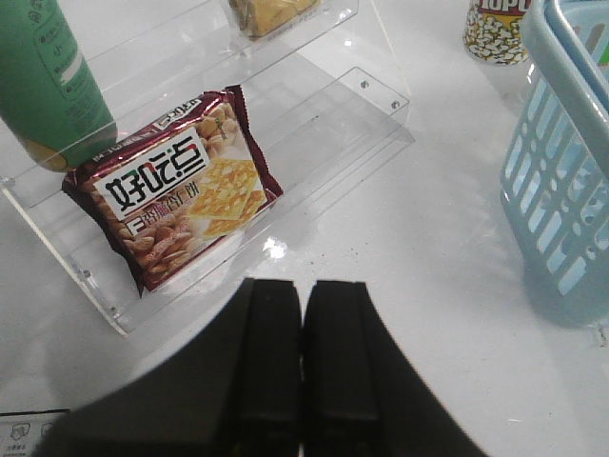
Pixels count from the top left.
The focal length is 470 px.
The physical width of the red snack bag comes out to 5.3 inches.
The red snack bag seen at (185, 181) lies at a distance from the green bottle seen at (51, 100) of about 4.0 inches.
